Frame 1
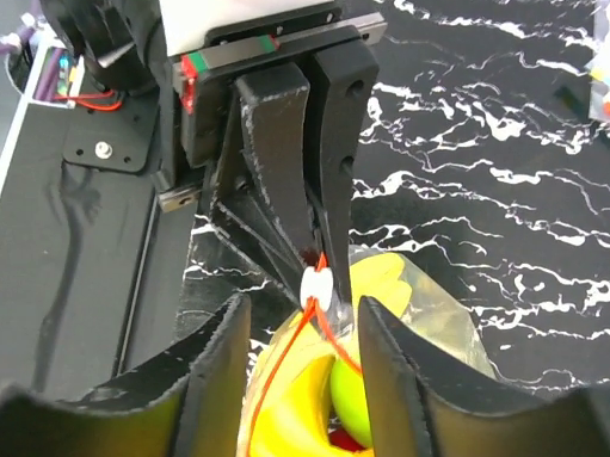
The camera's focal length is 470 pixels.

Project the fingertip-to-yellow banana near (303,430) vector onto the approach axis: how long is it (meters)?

Around 0.007 m to go.

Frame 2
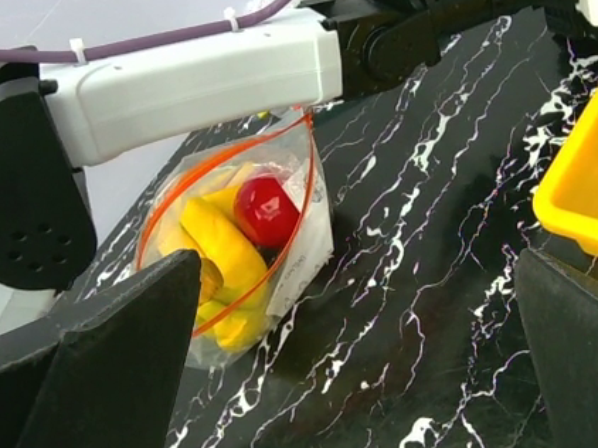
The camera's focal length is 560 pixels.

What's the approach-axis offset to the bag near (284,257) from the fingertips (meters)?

Still 0.159 m.

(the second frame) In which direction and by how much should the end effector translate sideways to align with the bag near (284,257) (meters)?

0.059 m left to line up with the bag near (284,257).

